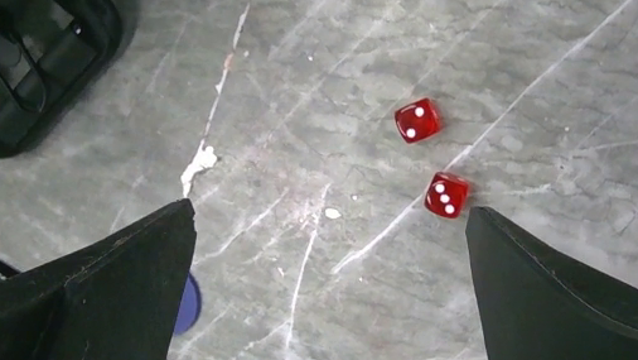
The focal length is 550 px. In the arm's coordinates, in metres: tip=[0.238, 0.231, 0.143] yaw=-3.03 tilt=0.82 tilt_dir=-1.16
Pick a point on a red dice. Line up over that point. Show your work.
Red dice: at (419, 123)
Where the gripper would land: (419, 158)
Offset right in the picture ≈ 0.002 m
Offset up in the picture ≈ 0.018 m
Picture right, in the arm's axes = (cos(yaw), sin(yaw)) = (cos(-3.03), sin(-3.03)) = (-0.994, -0.111)
Picture up, in the arm's axes = (-sin(yaw), cos(yaw)) = (0.111, -0.994)
Move = offset right · picture right + offset up · picture up = 0.002 · (-0.994, -0.111) + 0.018 · (0.111, -0.994) = (0.000, -0.018) m
New position = tip + move = (0.238, 0.231) + (0.000, -0.018) = (0.238, 0.213) m
Distance to move = √(0.000² + (-0.018)²) = 0.018 m
Lined up before the move (within 0.02 m)? 0.018 < 0.02, so yes
